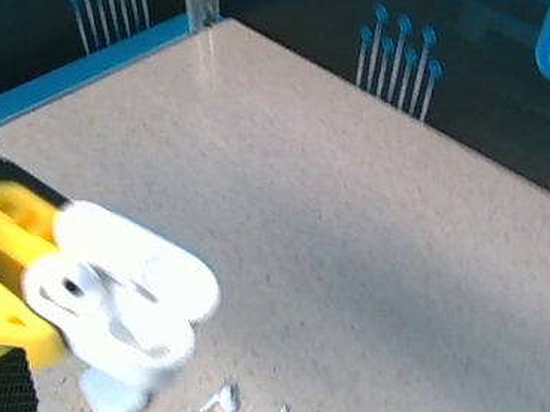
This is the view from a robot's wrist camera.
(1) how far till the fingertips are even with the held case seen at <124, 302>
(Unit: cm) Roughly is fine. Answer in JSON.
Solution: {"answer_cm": 9}
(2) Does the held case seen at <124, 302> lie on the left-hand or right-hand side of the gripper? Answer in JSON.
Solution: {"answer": "left"}
